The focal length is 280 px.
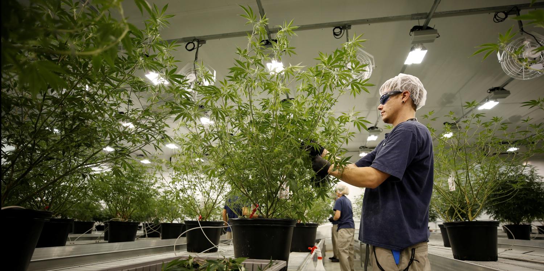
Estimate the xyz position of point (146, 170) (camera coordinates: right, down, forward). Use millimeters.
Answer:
(-1763, 491, 3949)

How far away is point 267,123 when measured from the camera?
143 centimetres

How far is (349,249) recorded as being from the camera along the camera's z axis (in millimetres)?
5344

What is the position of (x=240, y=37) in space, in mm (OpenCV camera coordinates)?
(-500, -1564, 4488)

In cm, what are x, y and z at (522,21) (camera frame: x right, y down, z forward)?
(359, -162, 403)

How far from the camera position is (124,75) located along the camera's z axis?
109 cm

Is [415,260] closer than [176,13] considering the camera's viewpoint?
Yes

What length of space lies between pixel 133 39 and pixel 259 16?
3083 millimetres

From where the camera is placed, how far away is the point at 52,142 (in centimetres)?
128

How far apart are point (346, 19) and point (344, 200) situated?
11.0 ft

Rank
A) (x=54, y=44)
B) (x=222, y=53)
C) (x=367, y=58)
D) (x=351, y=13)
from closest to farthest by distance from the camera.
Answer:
(x=54, y=44) < (x=367, y=58) < (x=351, y=13) < (x=222, y=53)

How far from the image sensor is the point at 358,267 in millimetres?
6672

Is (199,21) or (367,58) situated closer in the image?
(367,58)

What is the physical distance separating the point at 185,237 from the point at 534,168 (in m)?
6.47

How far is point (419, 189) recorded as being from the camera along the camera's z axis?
120 centimetres

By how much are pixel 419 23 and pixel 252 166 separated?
3724mm

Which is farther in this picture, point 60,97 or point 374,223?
point 374,223

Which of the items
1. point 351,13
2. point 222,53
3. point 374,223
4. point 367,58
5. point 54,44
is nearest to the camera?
point 54,44

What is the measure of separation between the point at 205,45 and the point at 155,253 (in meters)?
3.25

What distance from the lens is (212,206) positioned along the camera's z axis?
2672mm

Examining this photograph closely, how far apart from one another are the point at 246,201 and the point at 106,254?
1.39 meters

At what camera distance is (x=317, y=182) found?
1.36 meters

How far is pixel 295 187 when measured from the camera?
1262mm
